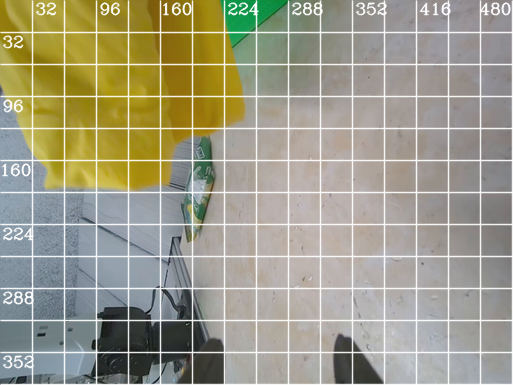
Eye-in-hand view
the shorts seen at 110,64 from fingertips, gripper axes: 8.6 centimeters to the left, then 8.4 centimeters up, then 7.0 centimeters forward
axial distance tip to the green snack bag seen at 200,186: 36.5 centimeters
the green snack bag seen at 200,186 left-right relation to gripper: left
